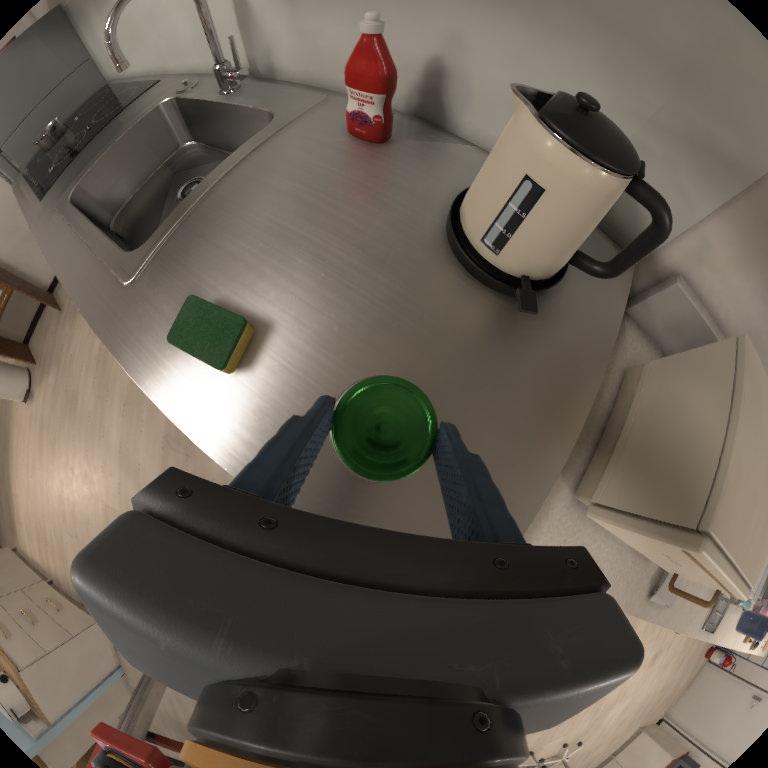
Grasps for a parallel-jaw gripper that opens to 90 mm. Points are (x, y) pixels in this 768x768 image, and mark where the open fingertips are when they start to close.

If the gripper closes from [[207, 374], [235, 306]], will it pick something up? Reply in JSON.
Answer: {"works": true}

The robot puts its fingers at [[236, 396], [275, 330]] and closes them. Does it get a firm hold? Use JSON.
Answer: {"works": false, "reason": "misses"}

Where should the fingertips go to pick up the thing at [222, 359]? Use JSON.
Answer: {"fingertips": [[197, 368], [229, 304]]}

